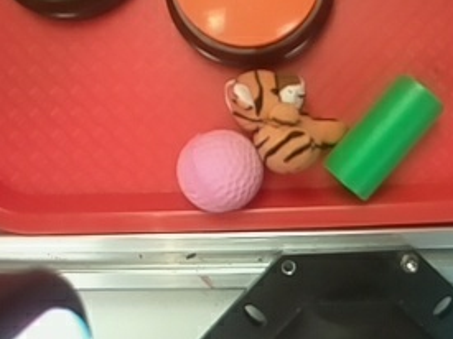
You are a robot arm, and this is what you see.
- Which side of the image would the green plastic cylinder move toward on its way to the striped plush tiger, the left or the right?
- left
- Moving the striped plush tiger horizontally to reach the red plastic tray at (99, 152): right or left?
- left
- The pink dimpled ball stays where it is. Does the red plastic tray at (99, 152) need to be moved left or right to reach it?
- right
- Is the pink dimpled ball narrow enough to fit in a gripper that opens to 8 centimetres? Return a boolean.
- true
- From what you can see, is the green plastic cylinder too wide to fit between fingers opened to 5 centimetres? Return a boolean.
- false
